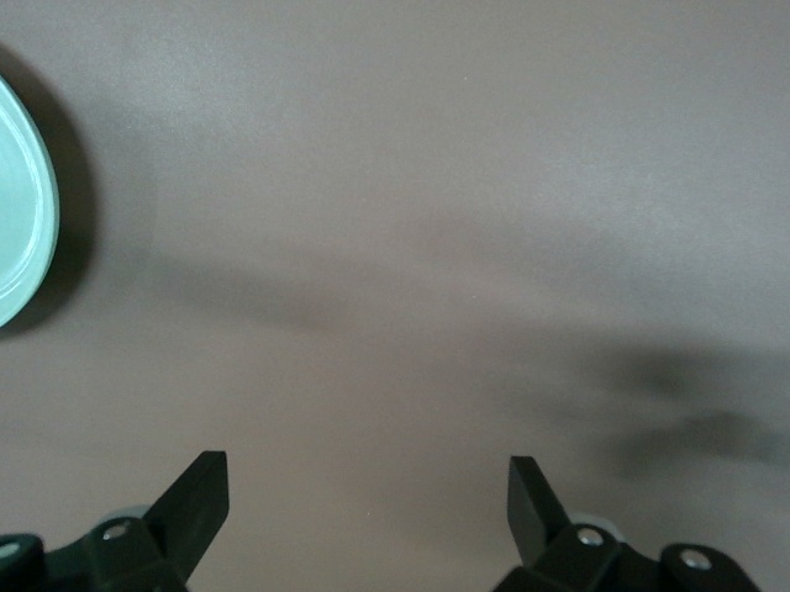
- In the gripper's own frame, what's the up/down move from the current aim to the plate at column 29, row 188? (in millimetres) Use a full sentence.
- In the wrist camera image, the vertical offset of the plate from the gripper's pointing line is 119 mm up.
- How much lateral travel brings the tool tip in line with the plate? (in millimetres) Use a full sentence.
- The side-to-side move that centers the gripper on the plate is 210 mm left.
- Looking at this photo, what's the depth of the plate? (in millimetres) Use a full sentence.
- Measured from the camera, the plate is 282 mm away.
